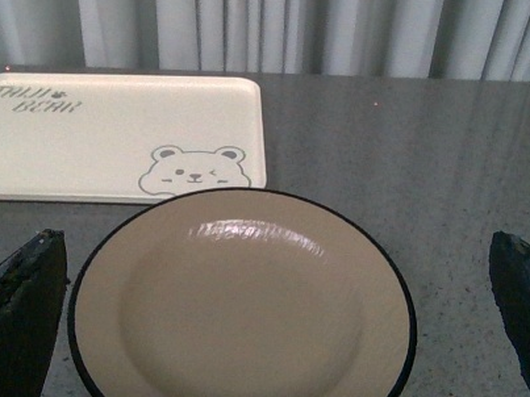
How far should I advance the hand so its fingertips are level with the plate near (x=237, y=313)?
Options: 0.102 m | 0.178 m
0.178 m
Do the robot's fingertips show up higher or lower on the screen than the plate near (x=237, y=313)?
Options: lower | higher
higher
